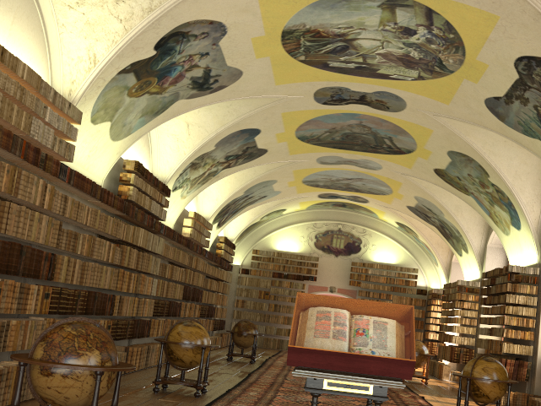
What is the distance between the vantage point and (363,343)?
7.29 meters

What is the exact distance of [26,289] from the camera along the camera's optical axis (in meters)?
11.9

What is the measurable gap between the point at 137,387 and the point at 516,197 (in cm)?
1166

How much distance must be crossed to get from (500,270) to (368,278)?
16.0 metres

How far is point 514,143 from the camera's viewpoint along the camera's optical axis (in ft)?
62.8

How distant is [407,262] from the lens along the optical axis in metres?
38.1

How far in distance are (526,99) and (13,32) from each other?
9.79 metres

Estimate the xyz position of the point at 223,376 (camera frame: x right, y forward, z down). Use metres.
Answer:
(-1.19, 19.02, 4.41)

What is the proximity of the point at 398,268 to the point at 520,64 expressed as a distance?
79.1ft

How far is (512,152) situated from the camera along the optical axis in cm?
1953

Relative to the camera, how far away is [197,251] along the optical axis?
26.4 m

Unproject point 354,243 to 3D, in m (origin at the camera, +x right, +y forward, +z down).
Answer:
(4.33, 38.45, 2.10)

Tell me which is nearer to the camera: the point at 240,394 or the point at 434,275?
the point at 240,394

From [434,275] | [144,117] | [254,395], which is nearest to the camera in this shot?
[254,395]

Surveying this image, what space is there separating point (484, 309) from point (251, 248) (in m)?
17.7

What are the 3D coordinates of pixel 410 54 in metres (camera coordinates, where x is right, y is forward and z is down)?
(2.96, 15.68, -3.13)

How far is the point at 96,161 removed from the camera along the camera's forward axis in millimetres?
16117

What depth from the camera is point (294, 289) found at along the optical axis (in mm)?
38316

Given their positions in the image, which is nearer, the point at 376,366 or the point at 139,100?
the point at 376,366

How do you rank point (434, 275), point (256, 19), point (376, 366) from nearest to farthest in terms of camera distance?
point (376, 366), point (256, 19), point (434, 275)

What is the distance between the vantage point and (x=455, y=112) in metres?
18.2

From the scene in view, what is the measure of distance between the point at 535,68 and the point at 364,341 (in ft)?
28.0

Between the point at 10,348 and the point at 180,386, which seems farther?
the point at 180,386
